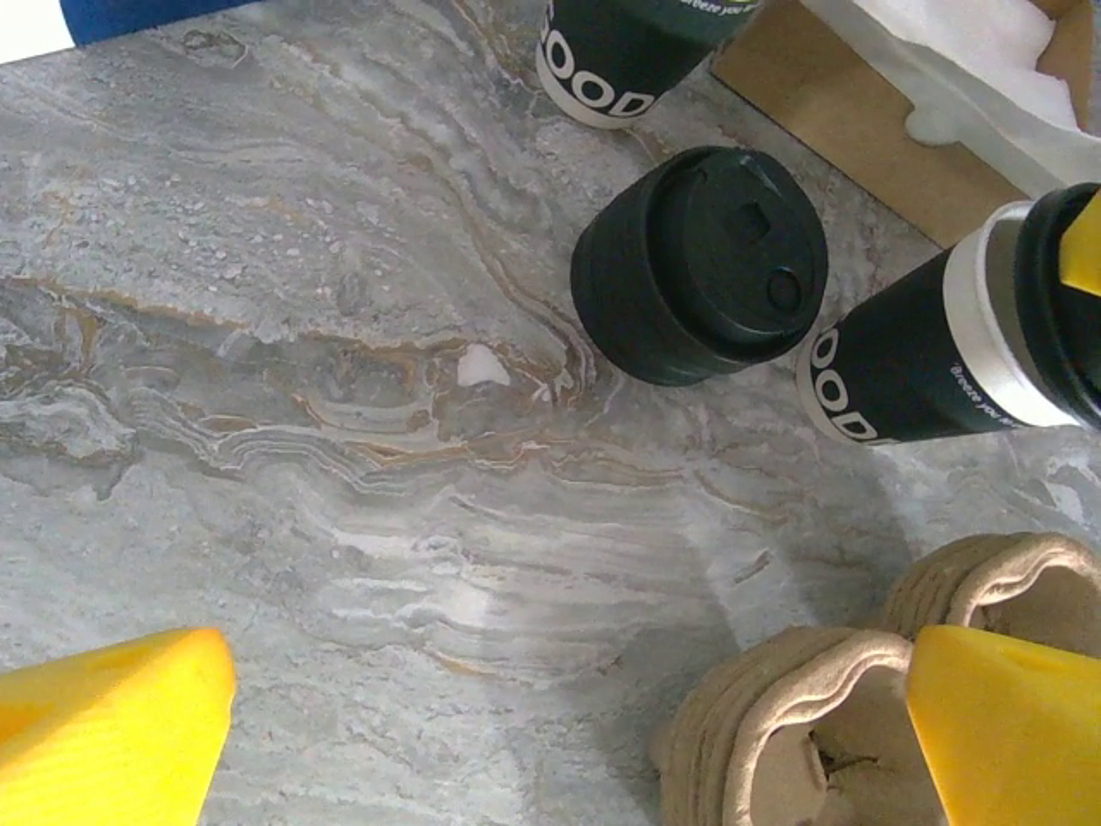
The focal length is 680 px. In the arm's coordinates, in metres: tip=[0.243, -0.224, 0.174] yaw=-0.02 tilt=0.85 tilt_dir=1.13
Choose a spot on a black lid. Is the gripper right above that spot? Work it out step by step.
Black lid: at (1060, 317)
Where the gripper would land: (374, 644)
Error right in the picture ≈ 0.188 m
Error up in the picture ≈ 0.101 m
Picture right, in the arm's axes = (cos(yaw), sin(yaw)) = (cos(-0.02), sin(-0.02)) = (1.000, -0.020)
Picture up, in the arm's axes = (-sin(yaw), cos(yaw)) = (0.020, 1.000)
Move = error right × picture right + error up × picture up = 0.188 × (1.000, -0.020) + 0.101 × (0.020, 1.000) = (0.190, 0.097) m
Target = tip + move = (0.243, -0.224) + (0.190, 0.097) = (0.433, -0.127) m
Length of the move = √(0.190² + 0.097²) = 0.213 m
Lined up (within 0.02 m)? 0.213 ≥ 0.02, so no
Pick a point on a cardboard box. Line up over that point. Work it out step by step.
Cardboard box: at (785, 61)
Where the gripper would land: (374, 644)
Error right in the picture ≈ 0.171 m
Error up in the picture ≈ 0.277 m
Picture right, in the arm's axes = (cos(yaw), sin(yaw)) = (cos(-0.02), sin(-0.02)) = (1.000, -0.020)
Picture up, in the arm's axes = (-sin(yaw), cos(yaw)) = (0.020, 1.000)
Move = error right × picture right + error up × picture up = 0.171 × (1.000, -0.020) + 0.277 × (0.020, 1.000) = (0.177, 0.274) m
Target = tip + move = (0.243, -0.224) + (0.177, 0.274) = (0.420, 0.050) m
Length of the move = √(0.177² + 0.274²) = 0.326 m
Lined up already (within 0.02 m)? 0.326 ≥ 0.02, so no
